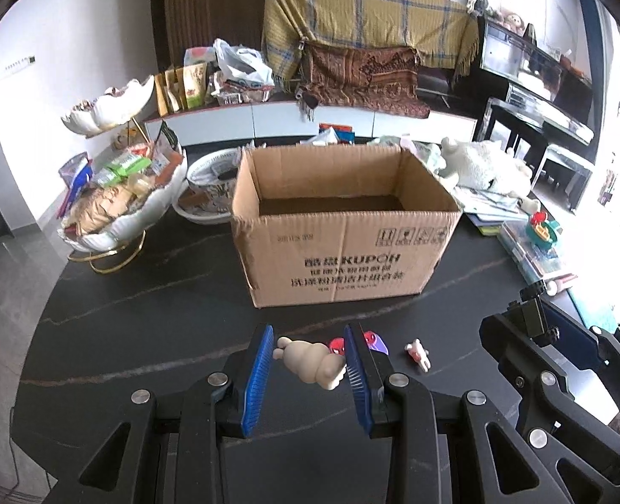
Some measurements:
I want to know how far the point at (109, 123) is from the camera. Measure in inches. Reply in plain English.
Roughly 12.2 inches.
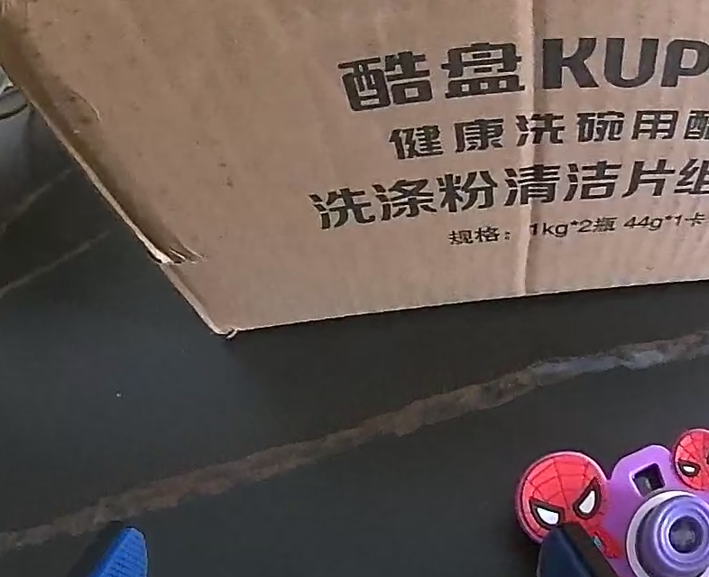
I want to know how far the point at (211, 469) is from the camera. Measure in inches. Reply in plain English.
Roughly 6.4 inches.
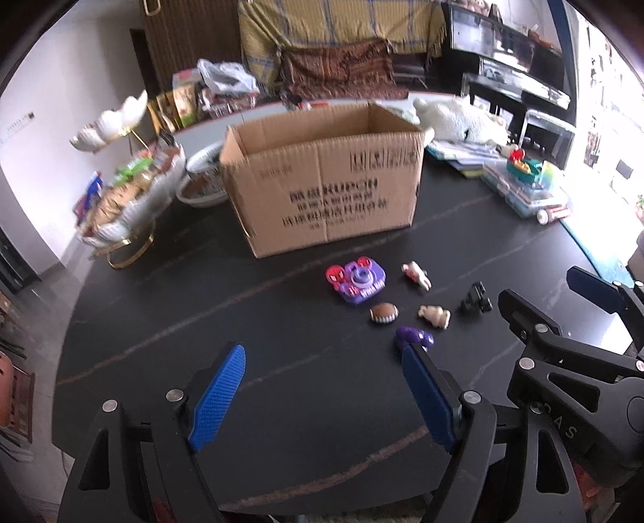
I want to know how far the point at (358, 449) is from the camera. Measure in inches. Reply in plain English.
Roughly 7.5 inches.
